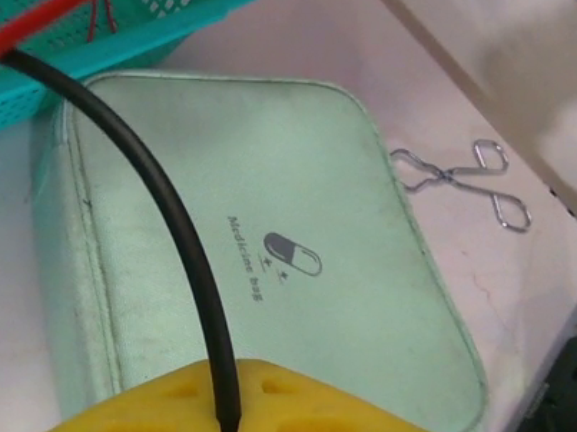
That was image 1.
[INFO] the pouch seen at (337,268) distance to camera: 34.7 cm
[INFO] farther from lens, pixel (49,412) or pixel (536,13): Pixel (536,13)
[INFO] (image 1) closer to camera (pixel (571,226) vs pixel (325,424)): Pixel (325,424)
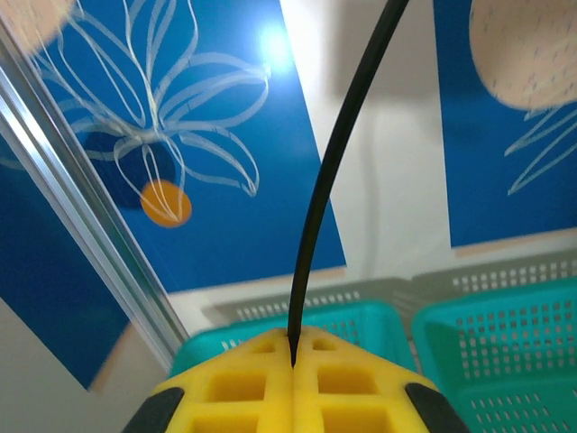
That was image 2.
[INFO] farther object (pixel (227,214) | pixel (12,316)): Pixel (227,214)
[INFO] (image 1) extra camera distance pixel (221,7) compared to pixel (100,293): 10.3 cm
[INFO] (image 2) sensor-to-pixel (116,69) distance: 34.3 cm
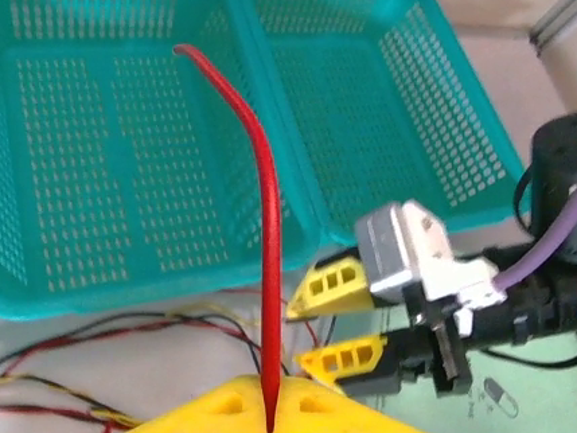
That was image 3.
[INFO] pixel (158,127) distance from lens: 55.4 cm
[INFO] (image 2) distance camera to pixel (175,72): 33.9 cm
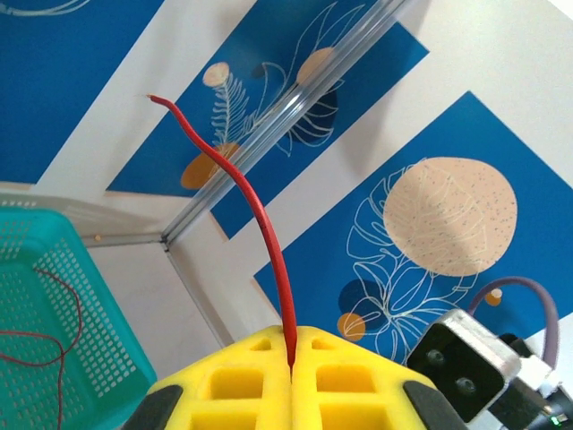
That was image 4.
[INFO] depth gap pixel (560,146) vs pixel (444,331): 42.2 cm
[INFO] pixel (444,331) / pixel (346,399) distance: 15.3 cm
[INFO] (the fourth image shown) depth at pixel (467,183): 67.2 cm
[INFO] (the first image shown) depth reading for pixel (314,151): 37.5 cm
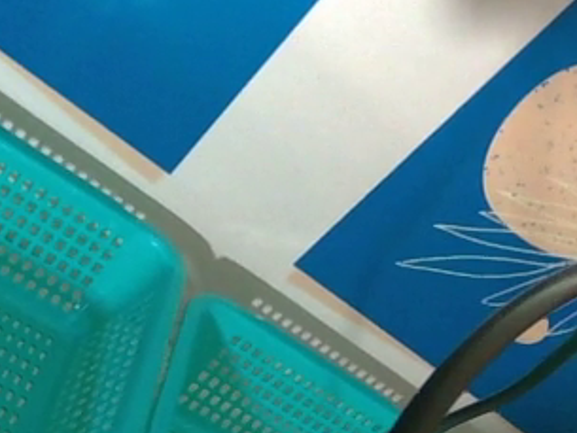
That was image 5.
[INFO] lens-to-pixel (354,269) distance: 61.3 cm
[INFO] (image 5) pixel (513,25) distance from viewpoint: 49.6 cm
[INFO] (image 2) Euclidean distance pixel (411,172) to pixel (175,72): 25.8 cm
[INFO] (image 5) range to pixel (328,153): 56.2 cm
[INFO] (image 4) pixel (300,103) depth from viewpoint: 79.4 cm
